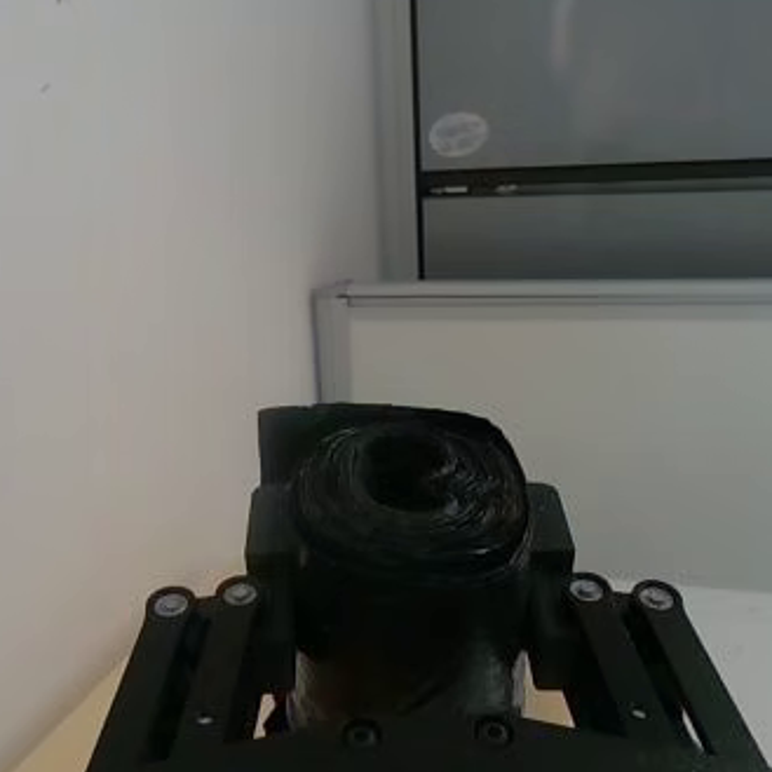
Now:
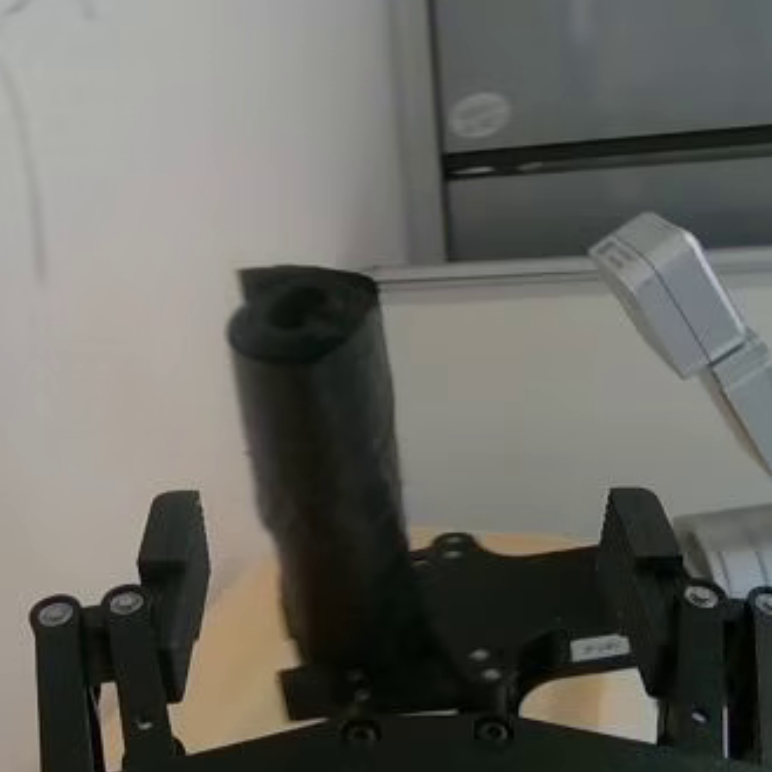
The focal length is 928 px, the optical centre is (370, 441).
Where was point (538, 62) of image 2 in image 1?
[519, 85]
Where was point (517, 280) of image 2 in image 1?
[490, 301]
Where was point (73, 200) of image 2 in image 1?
[34, 192]
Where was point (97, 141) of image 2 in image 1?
[63, 133]
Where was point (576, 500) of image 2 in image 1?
hidden
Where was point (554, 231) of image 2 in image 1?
[529, 254]
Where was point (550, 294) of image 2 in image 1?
[523, 317]
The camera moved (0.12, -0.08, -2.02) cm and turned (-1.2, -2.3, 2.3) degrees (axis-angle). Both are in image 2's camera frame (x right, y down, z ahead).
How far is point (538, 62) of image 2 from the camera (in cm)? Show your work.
Same point in image 1: (519, 85)
Lens distortion: small
With the camera's turn undone = (519, 85) rotated by (1.2, 2.3, -2.3) degrees = (544, 53)
Shift in y = 53 - 62 = -9 px, too small to triangulate
Depth by eye: about 111.2 cm
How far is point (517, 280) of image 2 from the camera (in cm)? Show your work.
Same point in image 1: (490, 301)
Lens distortion: small
With the camera's turn undone = (490, 301) rotated by (1.2, 2.3, -2.3) degrees = (522, 275)
Shift in x = 522 - 517 = 5 px, too small to triangulate
Depth by eye: about 84.8 cm
